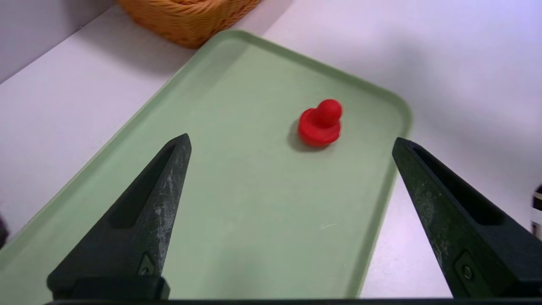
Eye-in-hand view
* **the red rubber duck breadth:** 4.3 cm
